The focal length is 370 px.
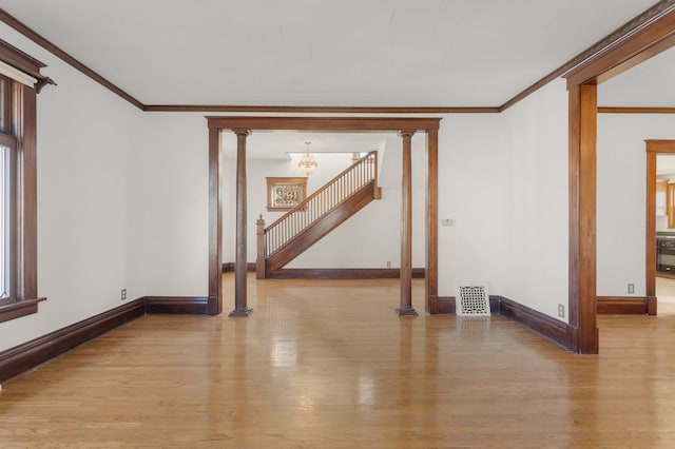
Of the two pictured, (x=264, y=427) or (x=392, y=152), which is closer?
(x=264, y=427)

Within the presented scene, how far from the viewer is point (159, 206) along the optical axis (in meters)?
5.03

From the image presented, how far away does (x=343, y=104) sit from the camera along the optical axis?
498 cm

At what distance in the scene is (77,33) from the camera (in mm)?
3113

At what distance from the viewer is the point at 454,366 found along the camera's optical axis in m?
3.25

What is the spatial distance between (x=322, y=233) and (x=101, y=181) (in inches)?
203

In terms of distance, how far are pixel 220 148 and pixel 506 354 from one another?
4.32 m

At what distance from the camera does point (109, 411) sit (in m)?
2.47

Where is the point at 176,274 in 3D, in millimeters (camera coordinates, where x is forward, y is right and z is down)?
(5062, -2186, 681)

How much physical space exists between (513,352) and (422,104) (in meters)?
3.22

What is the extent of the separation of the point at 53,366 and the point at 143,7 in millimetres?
3052

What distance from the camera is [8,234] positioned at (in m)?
3.01

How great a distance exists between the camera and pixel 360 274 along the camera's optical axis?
8711 mm

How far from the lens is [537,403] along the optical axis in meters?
2.58

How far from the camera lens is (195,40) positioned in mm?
3211

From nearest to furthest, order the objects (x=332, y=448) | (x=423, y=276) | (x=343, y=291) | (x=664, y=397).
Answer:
(x=332, y=448)
(x=664, y=397)
(x=343, y=291)
(x=423, y=276)

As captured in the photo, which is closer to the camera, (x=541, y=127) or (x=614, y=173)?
(x=541, y=127)

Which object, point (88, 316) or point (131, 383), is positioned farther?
point (88, 316)

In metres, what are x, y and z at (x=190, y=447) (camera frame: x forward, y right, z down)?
(2.09, -0.82, 1.25)

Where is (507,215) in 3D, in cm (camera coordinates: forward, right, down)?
(504, 230, -12)

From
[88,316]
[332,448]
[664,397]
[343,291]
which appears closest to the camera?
[332,448]

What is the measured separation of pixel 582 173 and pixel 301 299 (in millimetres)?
4309

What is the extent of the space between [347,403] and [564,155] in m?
3.29
